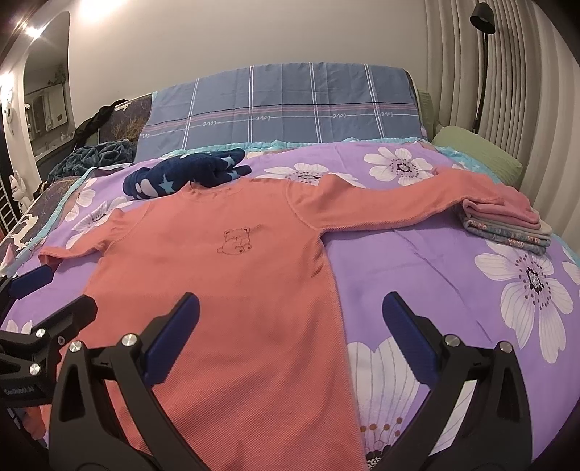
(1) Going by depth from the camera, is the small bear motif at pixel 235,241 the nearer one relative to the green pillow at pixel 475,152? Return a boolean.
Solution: True
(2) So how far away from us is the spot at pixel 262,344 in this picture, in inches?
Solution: 7.4 inches
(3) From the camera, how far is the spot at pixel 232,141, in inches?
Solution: 36.1 inches
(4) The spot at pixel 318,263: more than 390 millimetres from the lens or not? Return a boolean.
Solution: False
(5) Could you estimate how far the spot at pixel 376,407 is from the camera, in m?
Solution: 0.132 metres
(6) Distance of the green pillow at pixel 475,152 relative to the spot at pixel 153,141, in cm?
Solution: 150.5 centimetres
